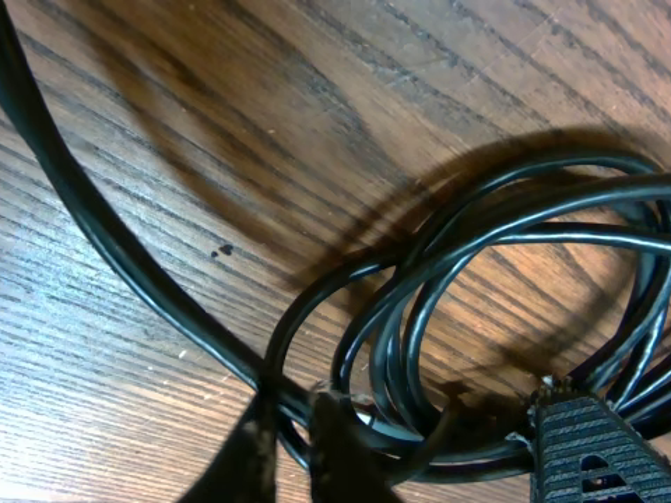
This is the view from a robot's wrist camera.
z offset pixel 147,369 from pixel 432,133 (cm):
2.3
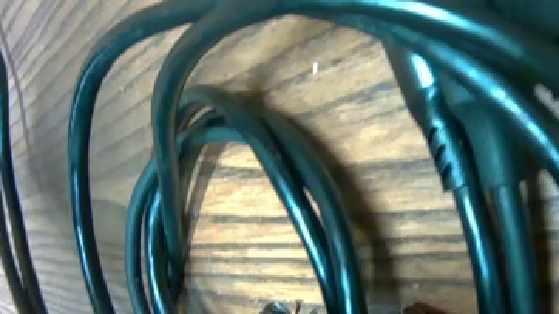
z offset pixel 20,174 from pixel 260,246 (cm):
12.2
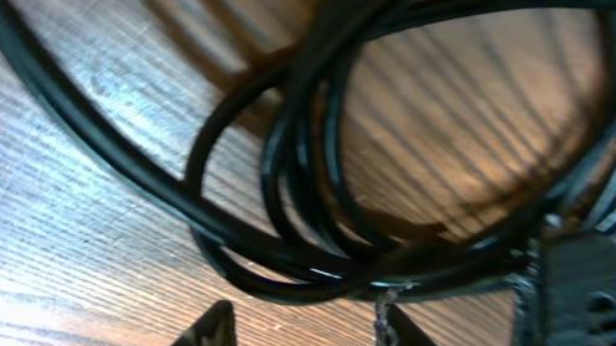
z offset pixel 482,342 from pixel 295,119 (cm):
8.2
